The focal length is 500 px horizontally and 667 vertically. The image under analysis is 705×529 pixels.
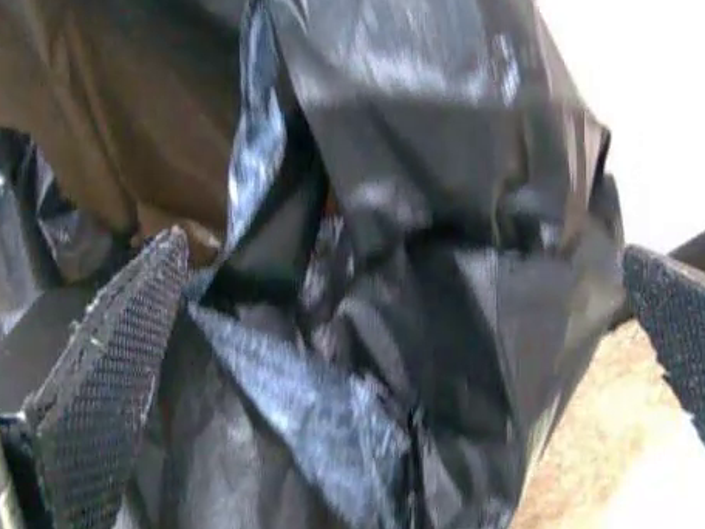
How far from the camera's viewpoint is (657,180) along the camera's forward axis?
1.560 feet

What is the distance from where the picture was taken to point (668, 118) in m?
0.433

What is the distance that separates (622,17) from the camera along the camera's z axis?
1.240 ft

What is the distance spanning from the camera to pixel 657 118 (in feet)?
1.423

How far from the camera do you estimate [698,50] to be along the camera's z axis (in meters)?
0.395

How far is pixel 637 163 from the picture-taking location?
464mm

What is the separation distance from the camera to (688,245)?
1.726ft
